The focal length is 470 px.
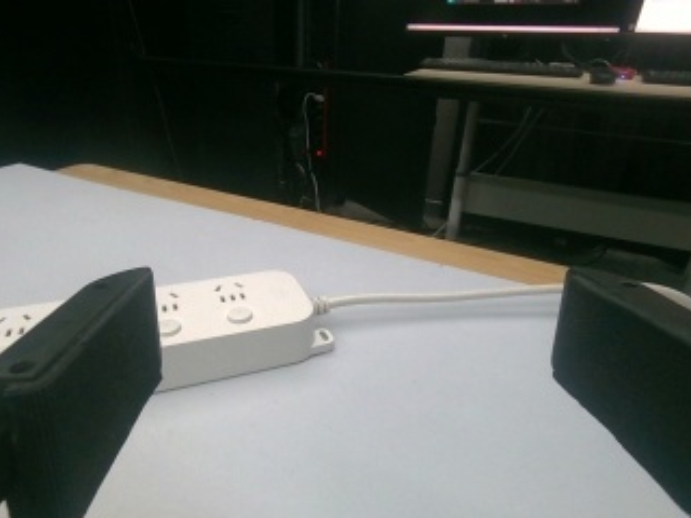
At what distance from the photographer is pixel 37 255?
0.390 m

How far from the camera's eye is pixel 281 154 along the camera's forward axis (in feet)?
6.122

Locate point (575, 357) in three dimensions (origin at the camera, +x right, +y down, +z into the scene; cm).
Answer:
(4.5, 1.9, 9.5)

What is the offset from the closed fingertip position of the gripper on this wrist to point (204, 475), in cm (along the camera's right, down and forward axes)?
(-6.5, 9.4, 10.0)

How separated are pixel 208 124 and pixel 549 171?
1.355 metres

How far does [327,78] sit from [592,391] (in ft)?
3.826

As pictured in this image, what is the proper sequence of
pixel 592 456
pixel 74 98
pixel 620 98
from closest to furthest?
pixel 592 456 → pixel 620 98 → pixel 74 98

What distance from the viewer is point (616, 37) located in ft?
4.612

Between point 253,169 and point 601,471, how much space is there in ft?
5.368

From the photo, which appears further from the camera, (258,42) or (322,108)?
(322,108)

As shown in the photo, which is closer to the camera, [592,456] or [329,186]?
[592,456]

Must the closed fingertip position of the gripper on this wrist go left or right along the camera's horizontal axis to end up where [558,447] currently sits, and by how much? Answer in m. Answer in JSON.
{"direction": "right", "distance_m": 0.108}

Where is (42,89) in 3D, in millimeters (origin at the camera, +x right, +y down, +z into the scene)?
(-777, -435, 1133)

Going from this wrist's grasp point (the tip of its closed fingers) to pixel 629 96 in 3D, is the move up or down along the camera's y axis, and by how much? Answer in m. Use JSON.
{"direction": "up", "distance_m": 0.325}

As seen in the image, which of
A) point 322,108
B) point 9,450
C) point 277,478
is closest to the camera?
point 9,450

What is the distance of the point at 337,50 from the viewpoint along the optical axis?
2.076m

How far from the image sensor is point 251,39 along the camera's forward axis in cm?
151.9

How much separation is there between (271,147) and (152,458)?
1.604 m

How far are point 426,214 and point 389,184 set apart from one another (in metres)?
0.229

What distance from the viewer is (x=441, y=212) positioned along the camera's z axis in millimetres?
2131

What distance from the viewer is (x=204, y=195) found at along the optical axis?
0.597 metres

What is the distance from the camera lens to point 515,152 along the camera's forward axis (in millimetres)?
2001

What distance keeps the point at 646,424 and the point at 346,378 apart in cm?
21.3

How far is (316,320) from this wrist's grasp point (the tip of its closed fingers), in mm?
226

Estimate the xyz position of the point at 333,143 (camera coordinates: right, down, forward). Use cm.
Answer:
(-6.2, -56.5, 229.8)

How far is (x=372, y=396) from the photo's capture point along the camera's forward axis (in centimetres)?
27.0

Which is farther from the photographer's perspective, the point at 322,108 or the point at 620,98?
the point at 322,108
